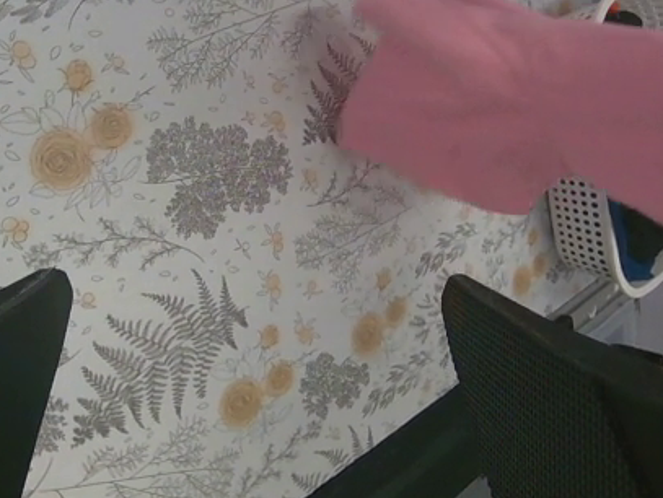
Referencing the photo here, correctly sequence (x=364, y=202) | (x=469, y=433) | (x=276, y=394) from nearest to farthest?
(x=276, y=394), (x=364, y=202), (x=469, y=433)

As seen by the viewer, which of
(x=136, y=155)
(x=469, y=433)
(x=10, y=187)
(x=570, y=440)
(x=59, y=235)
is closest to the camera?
(x=570, y=440)

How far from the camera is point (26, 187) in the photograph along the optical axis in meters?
0.375

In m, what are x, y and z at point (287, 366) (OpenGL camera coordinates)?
(-0.038, -0.098, -0.540)

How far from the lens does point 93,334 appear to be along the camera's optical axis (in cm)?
41.6

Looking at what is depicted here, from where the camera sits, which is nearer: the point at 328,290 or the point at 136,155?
the point at 136,155

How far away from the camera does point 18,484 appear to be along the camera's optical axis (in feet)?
0.392

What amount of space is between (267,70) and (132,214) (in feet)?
0.524

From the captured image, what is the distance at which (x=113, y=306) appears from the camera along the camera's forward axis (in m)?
0.424

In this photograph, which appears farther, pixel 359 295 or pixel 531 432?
pixel 359 295

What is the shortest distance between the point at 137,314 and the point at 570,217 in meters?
0.539

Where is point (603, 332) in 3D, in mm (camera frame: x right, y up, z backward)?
(375, -115, -942)

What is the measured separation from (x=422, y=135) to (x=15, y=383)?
414 millimetres

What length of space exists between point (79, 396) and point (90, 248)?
99 millimetres

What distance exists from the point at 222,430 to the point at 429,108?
29.1 centimetres

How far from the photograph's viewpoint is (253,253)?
1.647 feet

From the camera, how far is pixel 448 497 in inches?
28.30

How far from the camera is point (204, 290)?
1.556ft

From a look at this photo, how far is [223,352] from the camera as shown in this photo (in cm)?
49.3

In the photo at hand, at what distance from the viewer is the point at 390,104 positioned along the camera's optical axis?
1.616 feet

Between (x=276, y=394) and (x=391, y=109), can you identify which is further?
(x=276, y=394)

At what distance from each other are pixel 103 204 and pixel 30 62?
101 millimetres

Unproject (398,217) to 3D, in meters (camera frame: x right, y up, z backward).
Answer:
(0.062, 0.031, -0.617)
